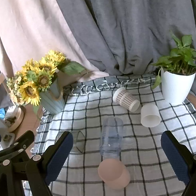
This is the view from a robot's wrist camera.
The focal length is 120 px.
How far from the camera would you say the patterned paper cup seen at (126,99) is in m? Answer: 0.451
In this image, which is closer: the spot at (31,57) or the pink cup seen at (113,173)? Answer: pink cup seen at (113,173)
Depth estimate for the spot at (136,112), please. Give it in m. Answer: 0.459
